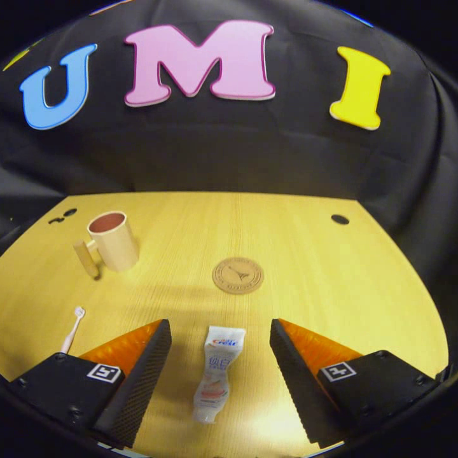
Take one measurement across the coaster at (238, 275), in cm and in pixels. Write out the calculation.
True span ~ 9.0 cm
Edge pixels: (212, 276), (263, 276)
Span in the image = 263 - 212 = 51 px
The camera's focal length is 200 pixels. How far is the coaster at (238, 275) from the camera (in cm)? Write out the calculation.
Distance from the camera = focal length * true span / span in the image = 200 * 9.0 / 51 = 35.3 cm
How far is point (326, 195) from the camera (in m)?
0.60
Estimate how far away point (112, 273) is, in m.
0.35
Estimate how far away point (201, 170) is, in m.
0.57
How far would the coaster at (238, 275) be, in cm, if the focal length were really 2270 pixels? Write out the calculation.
Distance from the camera = focal length * true span / span in the image = 2270 * 9.0 / 51 = 400.6 cm
